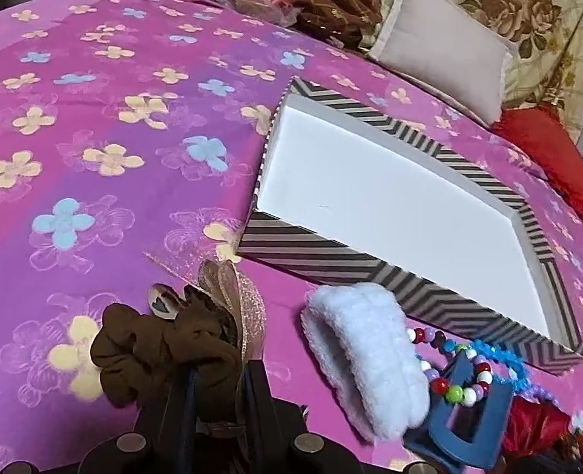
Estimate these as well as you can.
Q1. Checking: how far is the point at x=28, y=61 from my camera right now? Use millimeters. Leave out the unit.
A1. 312

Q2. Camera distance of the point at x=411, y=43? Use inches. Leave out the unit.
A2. 33.6

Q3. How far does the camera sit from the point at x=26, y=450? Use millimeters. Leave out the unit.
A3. 108

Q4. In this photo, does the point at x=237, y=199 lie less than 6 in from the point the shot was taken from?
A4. no

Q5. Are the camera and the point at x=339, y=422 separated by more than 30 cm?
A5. no

